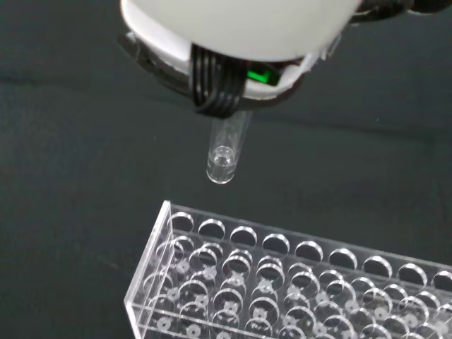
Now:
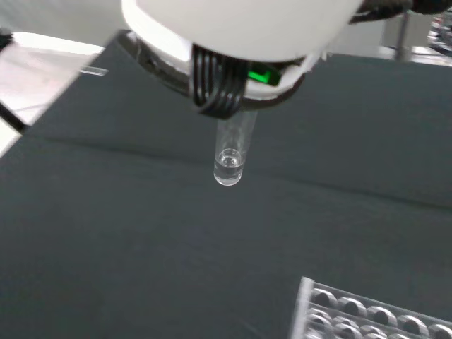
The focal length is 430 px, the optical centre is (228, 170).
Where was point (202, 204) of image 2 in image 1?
[65, 134]
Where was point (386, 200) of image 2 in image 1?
[273, 121]
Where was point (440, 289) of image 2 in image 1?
[320, 208]
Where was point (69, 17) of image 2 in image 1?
out of view
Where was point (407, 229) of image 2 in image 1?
[291, 150]
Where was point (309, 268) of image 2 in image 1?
[184, 196]
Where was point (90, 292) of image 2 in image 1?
out of view
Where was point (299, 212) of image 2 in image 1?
[178, 138]
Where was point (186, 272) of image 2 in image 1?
[39, 210]
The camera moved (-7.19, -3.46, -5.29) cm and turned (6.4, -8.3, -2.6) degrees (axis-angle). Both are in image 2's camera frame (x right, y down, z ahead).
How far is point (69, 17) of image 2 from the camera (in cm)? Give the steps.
Match in image 1: out of view, so can't triangulate
Depth by eye ≈ 147.5 cm
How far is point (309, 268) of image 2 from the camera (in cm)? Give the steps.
Match in image 1: (184, 196)
Lens distortion: small
Corrected for the turn = (184, 196) rotated by (-6.4, 8.3, 2.6) degrees = (244, 244)
Parallax in x = 244 - 309 = -65 px
Pixels from centre = 244 - 228 = 16 px
Depth = (focal length * move right - pixels from centre * move ahead) / parallax = (430 * (-7.19) - 16 * (-5.29)) / (-65) = (-3091.7 - (-84.64)) / (-65) = -3007.06 / (-65) = 46.3 cm
